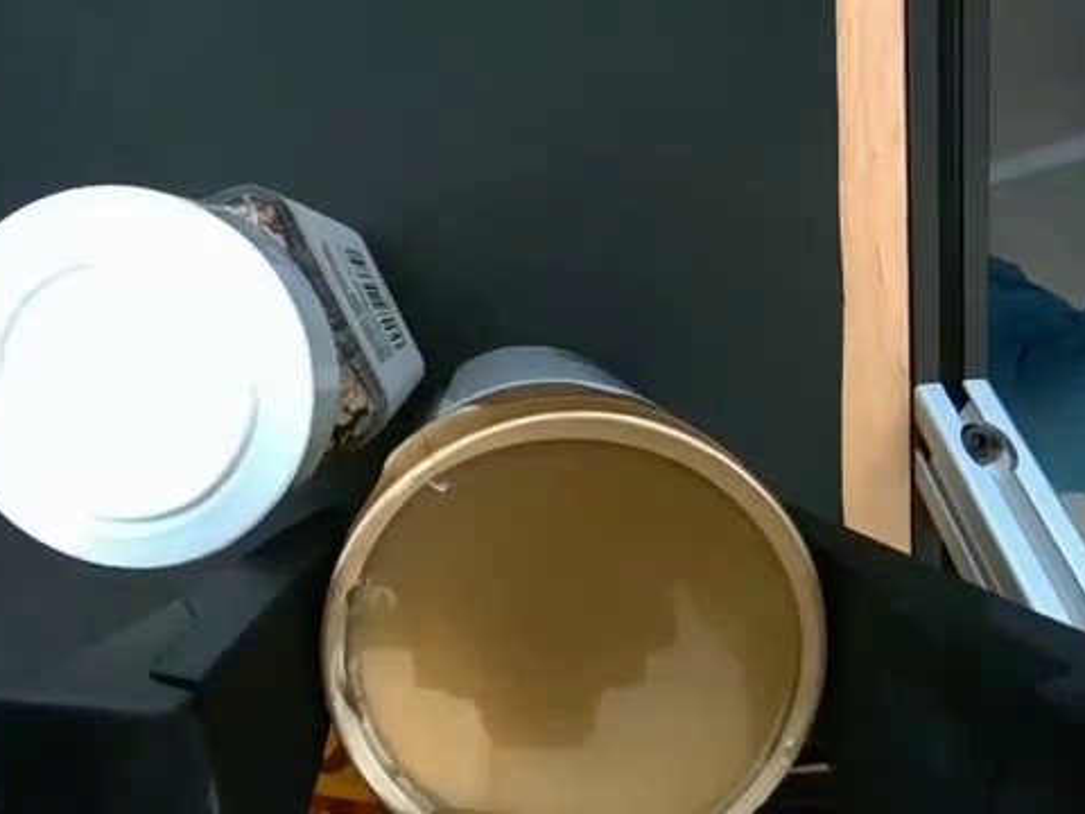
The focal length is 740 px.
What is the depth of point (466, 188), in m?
0.18
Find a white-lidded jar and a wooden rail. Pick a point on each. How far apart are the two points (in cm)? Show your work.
White-lidded jar: at (123, 371), depth ≈ 8.1 cm
Wooden rail: at (873, 249), depth ≈ 18.4 cm
Difference across the image ≈ 14.4 cm
Depth difference = 18.4 - 8.1 = 10.3 cm
Straight-line distance = √(difference across the image² + depth difference²) = √(14.4² + 10.3²) = 17.7 cm
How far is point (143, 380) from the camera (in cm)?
8.1
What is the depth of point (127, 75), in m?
0.17
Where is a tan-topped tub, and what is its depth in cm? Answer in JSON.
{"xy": [577, 600], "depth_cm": 8.2}
